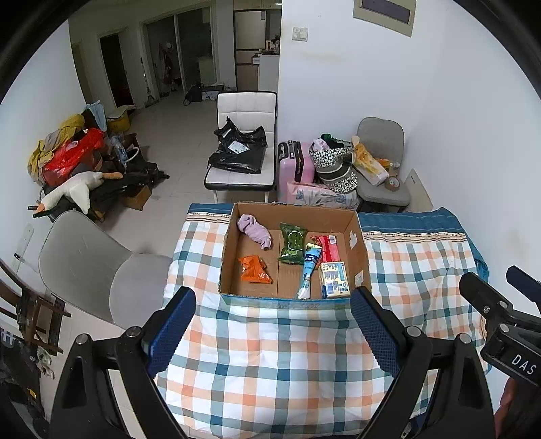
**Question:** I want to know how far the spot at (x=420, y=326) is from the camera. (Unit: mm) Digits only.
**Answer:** 441

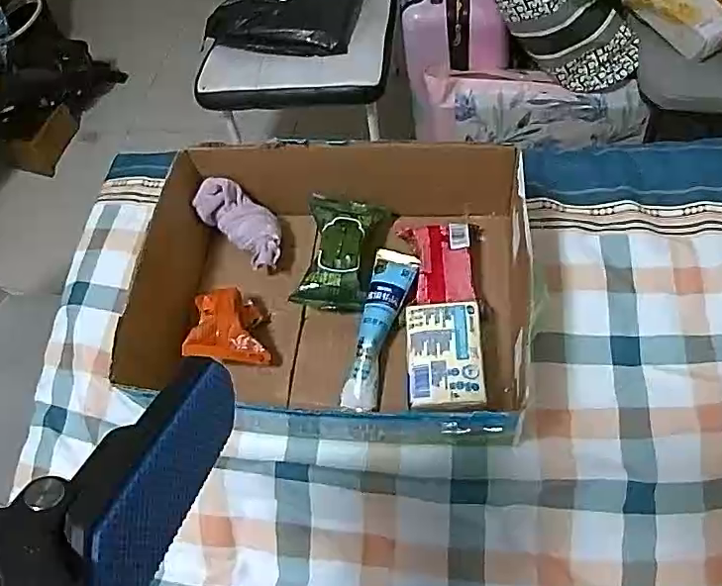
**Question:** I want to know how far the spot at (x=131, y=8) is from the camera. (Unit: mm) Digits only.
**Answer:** 2247

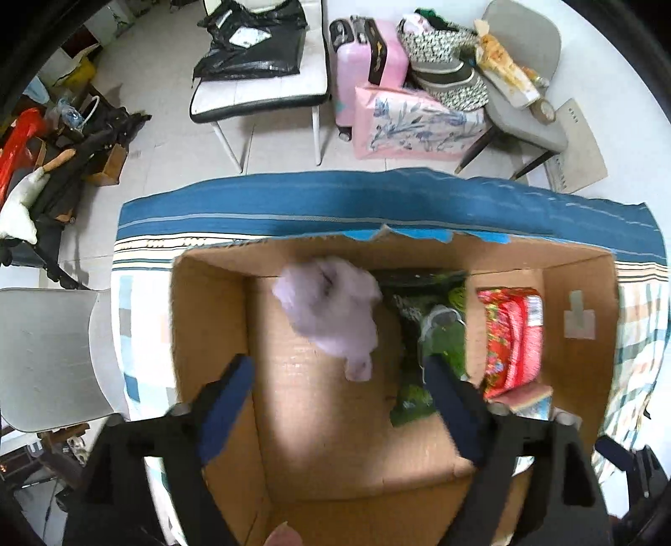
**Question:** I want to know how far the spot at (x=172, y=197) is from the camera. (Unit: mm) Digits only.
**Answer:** 227

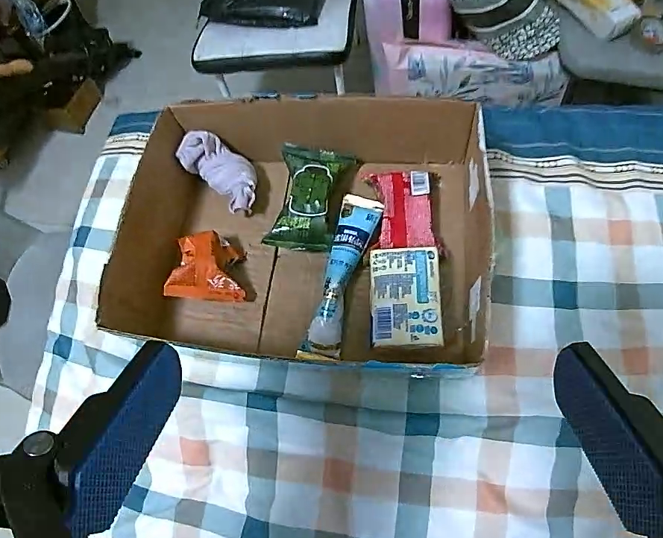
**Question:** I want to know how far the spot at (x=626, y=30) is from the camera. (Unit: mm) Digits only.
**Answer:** 866

